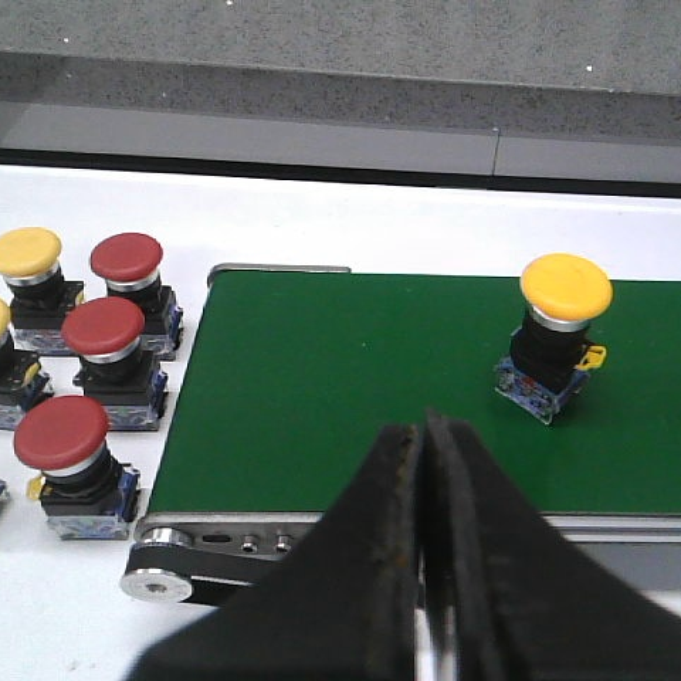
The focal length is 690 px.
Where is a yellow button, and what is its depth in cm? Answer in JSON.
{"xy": [568, 287], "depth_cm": 28.4}
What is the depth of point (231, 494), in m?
0.294
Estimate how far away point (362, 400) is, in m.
0.333
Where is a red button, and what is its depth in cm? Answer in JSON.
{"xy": [64, 429], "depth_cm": 30.5}
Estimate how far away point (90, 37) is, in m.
0.519
